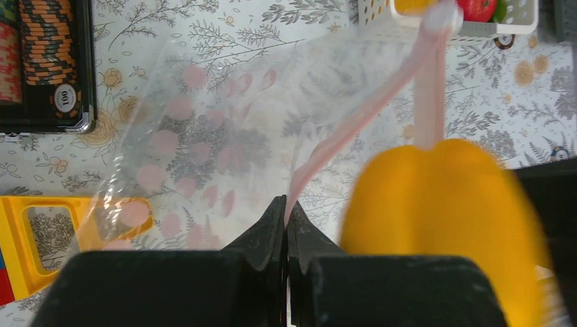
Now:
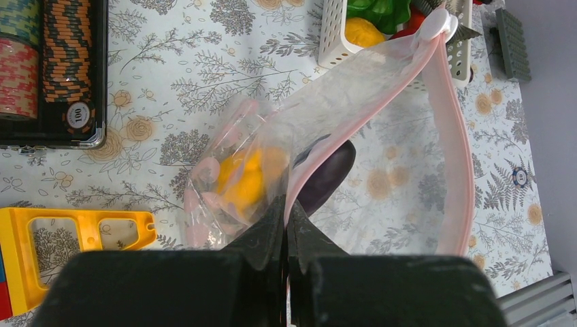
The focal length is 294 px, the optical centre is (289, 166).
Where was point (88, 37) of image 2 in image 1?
[67, 10]
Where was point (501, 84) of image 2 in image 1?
[549, 49]
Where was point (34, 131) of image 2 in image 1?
[20, 117]
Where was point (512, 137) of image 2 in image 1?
[556, 112]
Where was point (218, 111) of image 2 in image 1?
[216, 89]
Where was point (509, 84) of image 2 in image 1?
[558, 49]
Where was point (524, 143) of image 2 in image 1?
[569, 118]
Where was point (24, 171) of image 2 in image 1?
[18, 156]
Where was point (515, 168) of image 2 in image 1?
[555, 147]
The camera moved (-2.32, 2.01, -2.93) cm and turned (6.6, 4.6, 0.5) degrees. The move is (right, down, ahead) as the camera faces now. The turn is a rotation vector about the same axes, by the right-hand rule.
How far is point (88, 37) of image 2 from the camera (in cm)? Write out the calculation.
Match in image 1: (67, 10)
Lens distortion: small
Without the rotation = (67, 10) rotated by (-6.6, -4.6, -0.5) degrees = (40, 45)
Parallax in x = 40 - 88 = -48 px
Pixels from centre = 40 - 289 = -249 px
Depth = (focal length * move right - pixels from centre * move ahead) / parallax = (294 * (-2.32) - (-249) * (-2.93)) / (-48) = (-682.08 - 729.57) / (-48) = -1411.65 / (-48) = 29.4 cm
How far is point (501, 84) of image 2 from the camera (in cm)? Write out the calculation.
Match in image 1: (549, 49)
Lens distortion: small
Without the rotation = (549, 49) rotated by (-6.6, -4.6, -0.5) degrees = (501, 91)
Parallax in y = 91 - 84 = 7 px, too small to triangulate
Depth by eye ≈ 55.8 cm
